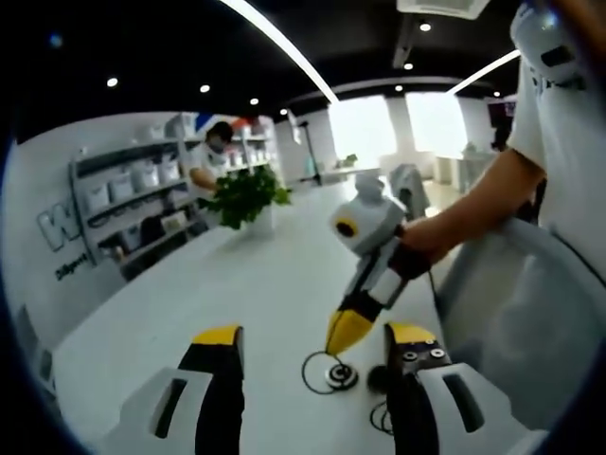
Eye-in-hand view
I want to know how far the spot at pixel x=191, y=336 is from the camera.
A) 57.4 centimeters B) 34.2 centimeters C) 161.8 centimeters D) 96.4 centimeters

B

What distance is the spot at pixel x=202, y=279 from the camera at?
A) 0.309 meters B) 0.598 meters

B

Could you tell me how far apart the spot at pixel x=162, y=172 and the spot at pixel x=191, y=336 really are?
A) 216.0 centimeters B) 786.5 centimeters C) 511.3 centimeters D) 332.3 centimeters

A

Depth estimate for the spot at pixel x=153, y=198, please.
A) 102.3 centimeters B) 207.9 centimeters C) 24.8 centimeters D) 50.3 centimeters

B

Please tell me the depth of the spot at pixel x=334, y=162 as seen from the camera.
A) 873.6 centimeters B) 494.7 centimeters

B

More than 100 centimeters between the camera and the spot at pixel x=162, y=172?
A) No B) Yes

B

